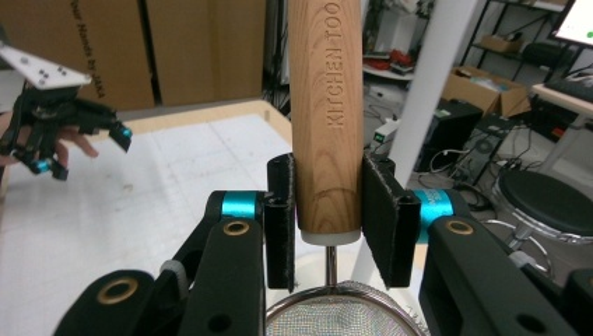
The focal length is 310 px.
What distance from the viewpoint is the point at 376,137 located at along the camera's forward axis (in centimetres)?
184.7

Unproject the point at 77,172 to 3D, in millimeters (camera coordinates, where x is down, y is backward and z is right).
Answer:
(9, -548, -397)

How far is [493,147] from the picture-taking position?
1601mm

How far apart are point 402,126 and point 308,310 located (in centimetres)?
13.4

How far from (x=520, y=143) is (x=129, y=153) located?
8.423ft

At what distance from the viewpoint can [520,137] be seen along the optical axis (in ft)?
7.605

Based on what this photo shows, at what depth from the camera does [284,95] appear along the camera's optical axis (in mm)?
2215

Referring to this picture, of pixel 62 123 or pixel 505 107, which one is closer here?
pixel 62 123

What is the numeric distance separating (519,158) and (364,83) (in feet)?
4.725

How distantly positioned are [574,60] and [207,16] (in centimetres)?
267.0

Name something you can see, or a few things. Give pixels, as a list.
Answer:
- handle (325, 105)
- mesh (343, 317)

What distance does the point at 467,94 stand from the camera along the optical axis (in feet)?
7.925

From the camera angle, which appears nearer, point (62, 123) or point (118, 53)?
point (62, 123)

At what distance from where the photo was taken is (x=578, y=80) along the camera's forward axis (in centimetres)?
139.7

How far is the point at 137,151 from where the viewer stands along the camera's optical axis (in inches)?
24.17

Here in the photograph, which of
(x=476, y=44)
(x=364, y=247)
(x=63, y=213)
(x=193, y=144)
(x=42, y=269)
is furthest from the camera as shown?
(x=476, y=44)

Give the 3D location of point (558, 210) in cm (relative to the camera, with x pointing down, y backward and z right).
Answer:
(13.6, -95.1, 82.8)

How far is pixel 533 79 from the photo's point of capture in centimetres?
262.8
